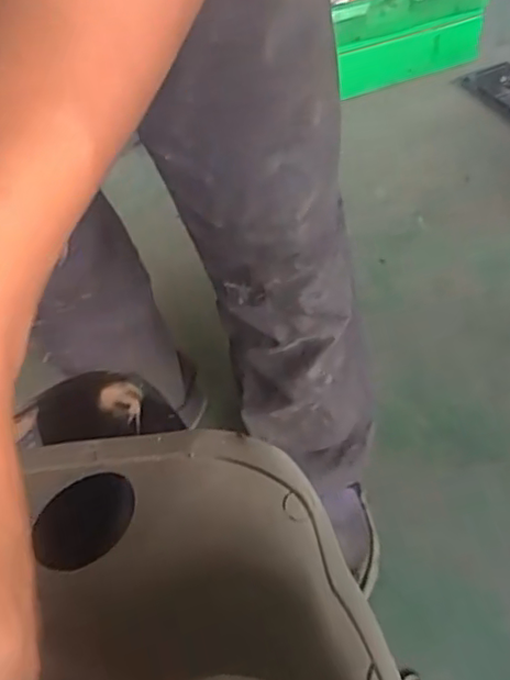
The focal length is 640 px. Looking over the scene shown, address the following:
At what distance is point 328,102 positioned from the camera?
504 mm

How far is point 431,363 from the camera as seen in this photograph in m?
1.014

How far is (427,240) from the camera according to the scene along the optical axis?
3.744 ft

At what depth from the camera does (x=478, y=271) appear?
1.091 metres

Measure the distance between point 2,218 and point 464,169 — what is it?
1.225 metres

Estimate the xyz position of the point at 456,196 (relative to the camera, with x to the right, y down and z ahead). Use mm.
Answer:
(391, -281, 1210)

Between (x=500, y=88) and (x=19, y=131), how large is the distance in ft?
4.623

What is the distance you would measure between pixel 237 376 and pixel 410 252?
53.5 centimetres

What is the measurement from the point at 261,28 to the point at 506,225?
84.2 centimetres

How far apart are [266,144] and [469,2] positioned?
1.098 meters

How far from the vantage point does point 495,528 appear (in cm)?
83.8

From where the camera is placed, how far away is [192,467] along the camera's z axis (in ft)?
0.964

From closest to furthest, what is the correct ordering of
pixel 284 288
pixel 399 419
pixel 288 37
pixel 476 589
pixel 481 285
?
1. pixel 288 37
2. pixel 284 288
3. pixel 476 589
4. pixel 399 419
5. pixel 481 285

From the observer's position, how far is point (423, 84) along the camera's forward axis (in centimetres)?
141.1

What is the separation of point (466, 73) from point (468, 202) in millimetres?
447

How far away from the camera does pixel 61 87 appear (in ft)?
0.615

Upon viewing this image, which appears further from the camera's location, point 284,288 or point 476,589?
point 476,589

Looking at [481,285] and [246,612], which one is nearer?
[246,612]

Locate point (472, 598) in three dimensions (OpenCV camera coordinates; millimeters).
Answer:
(267, 313, 808)

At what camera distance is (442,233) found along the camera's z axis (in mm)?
1147

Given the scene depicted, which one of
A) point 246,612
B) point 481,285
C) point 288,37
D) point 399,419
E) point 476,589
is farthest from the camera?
point 481,285

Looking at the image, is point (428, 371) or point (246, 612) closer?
point (246, 612)

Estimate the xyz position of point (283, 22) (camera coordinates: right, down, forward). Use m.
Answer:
(0.020, -0.224, 0.434)
